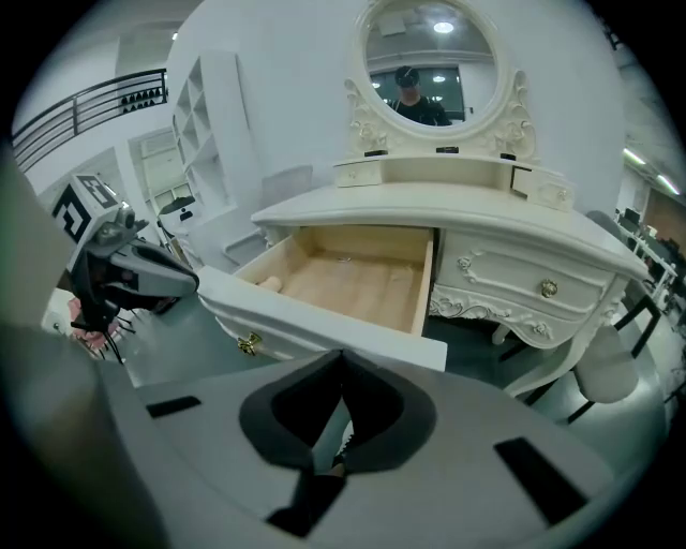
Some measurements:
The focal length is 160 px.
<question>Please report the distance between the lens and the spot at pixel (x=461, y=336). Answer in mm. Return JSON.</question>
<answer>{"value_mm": 725}</answer>
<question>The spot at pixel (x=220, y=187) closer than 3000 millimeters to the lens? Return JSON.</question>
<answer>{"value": true}</answer>
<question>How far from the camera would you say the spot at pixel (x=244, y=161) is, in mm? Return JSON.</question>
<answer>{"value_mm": 814}</answer>
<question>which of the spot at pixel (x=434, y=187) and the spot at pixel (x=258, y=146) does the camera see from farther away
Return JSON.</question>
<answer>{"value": "spot at pixel (x=258, y=146)"}</answer>
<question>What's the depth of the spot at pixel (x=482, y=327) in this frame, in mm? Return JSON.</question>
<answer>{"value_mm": 721}</answer>
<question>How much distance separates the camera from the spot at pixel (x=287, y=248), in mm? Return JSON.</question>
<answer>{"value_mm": 372}</answer>
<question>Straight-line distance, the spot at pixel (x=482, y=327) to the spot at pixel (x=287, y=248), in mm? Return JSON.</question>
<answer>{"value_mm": 1063}</answer>
